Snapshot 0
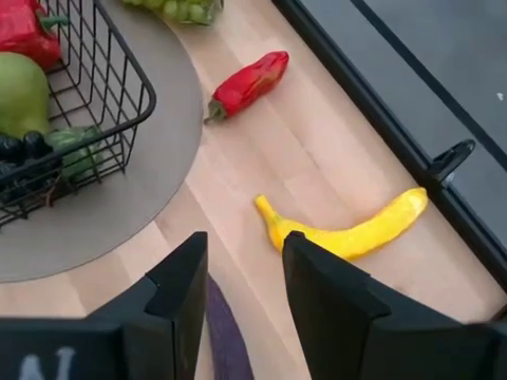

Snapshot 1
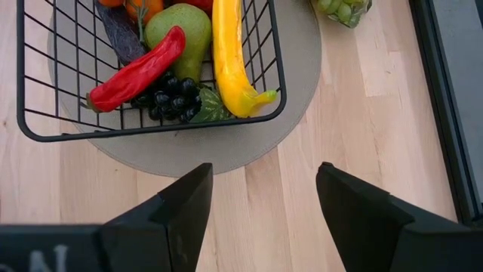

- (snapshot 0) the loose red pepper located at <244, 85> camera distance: 39 centimetres
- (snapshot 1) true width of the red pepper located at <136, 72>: 3 centimetres
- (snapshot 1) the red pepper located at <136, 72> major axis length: 13 centimetres
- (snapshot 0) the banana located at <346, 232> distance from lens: 35 centimetres
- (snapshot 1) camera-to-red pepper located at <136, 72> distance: 26 centimetres
